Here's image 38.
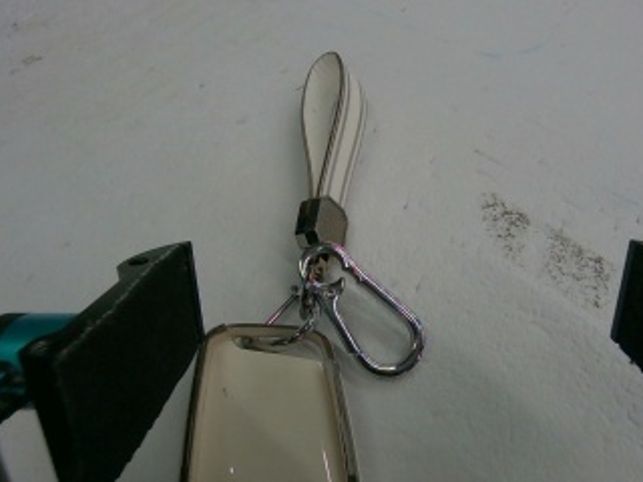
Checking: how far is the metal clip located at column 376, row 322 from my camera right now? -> It's 0.135 m away.
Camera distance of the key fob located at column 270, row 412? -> It's about 0.110 m away.
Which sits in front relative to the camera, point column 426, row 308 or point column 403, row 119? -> It's point column 426, row 308.
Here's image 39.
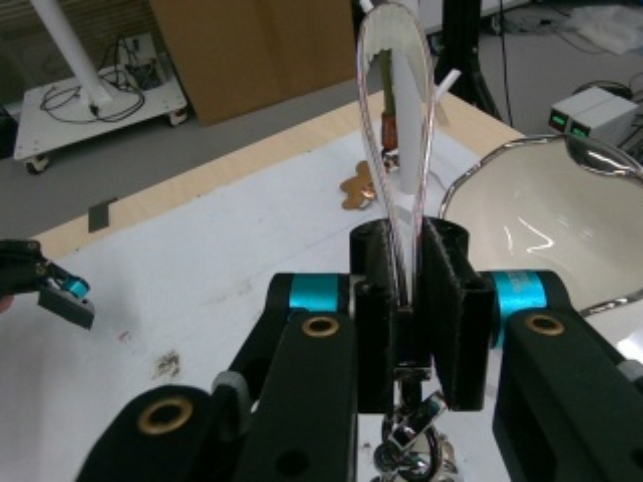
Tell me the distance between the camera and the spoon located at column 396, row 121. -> 0.351 m or so.
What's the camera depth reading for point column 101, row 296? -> Looks like 0.390 m.
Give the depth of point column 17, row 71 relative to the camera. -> It's 2.065 m away.
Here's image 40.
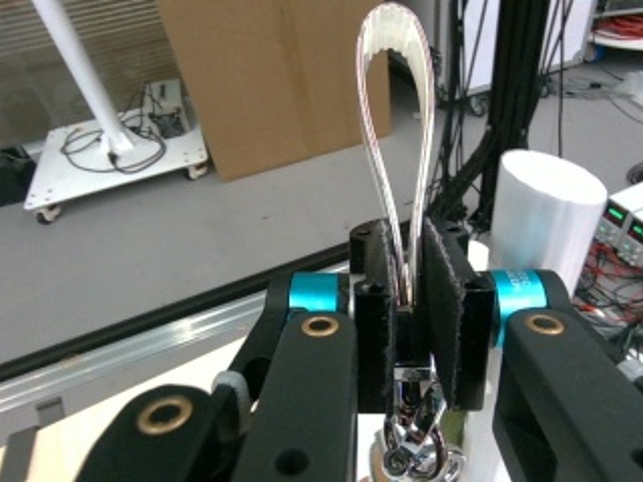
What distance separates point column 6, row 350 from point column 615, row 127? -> Somewhere around 2.214 m.
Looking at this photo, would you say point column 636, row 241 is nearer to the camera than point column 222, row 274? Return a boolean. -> True
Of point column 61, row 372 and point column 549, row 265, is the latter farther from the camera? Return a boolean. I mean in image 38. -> True
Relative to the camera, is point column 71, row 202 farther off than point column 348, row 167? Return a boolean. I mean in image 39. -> True
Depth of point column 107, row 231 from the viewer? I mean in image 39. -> Depth: 0.477 m.
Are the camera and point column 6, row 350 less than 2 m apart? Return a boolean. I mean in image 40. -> True
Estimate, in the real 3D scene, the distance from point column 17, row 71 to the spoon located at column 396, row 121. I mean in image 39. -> approx 2.319 m
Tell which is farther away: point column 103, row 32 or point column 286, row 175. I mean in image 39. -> Looks like point column 103, row 32.
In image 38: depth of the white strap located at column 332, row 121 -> 0.163 m, roughly.
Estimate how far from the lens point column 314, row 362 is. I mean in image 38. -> Its depth is about 0.116 m.
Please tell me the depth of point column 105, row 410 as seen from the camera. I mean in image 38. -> That's 0.066 m.
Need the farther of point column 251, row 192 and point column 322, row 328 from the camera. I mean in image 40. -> Farther: point column 251, row 192
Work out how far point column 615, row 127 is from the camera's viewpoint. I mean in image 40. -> Point column 615, row 127 sits about 1.651 m away.
